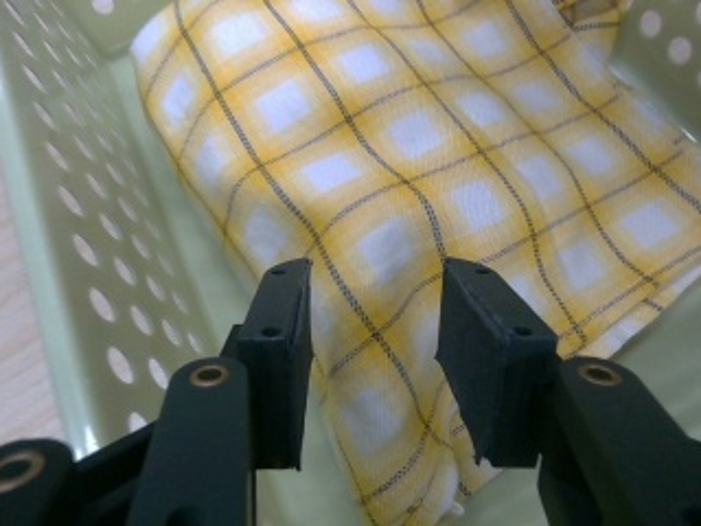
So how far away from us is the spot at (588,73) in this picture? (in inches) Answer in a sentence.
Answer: The spot at (588,73) appears at a camera distance of 6.7 inches.
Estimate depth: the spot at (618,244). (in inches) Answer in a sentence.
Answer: The camera is separated from the spot at (618,244) by 5.9 inches.
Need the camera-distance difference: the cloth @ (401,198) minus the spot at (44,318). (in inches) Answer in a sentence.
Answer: The cloth @ (401,198) is farther from the camera than the spot at (44,318) by 1.3 inches.
